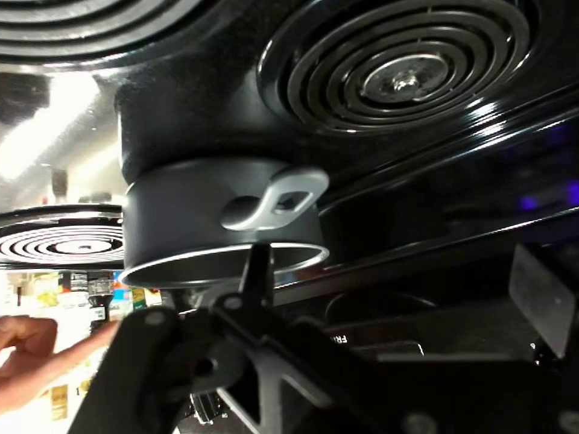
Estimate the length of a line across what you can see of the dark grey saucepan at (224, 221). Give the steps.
Actual size ≈ 16.6 cm
Opposite edges: (123, 224), (318, 219)
Size in pixels = √((318 - 123)² + (224 - 219)²) = 195 px
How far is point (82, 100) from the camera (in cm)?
27.0
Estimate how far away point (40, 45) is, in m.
0.205
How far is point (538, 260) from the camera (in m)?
0.144
